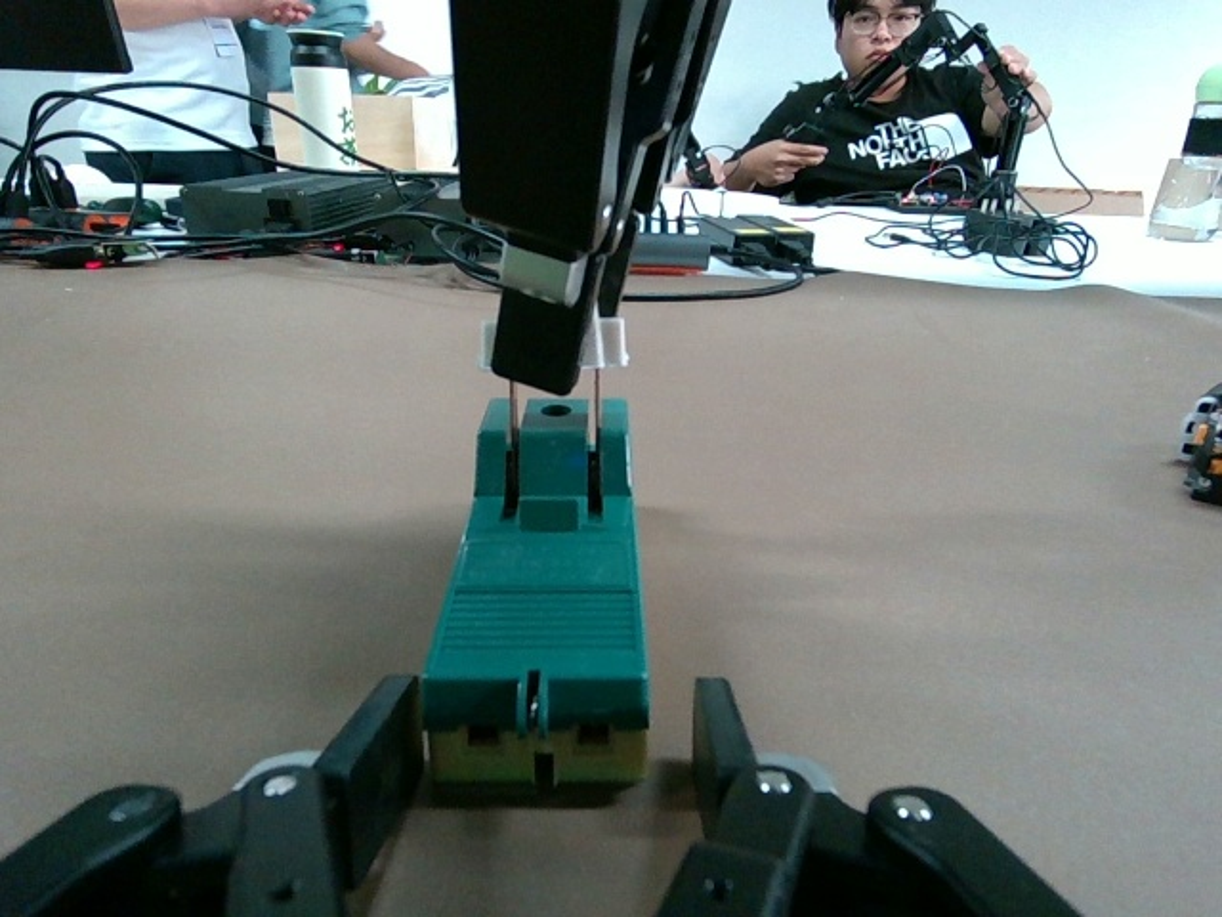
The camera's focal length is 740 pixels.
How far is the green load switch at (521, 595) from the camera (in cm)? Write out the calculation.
Real span ≈ 4.2 cm
Endpoints: (445, 595), (642, 595)
Apparent span = 642 - 445 = 197 px
Distance from the camera = focal length × real span / apparent span = 740 × 4.2 / 197 = 15.8 cm
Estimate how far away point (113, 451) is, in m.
0.288
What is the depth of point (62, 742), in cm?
15.8
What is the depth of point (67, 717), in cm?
16.5
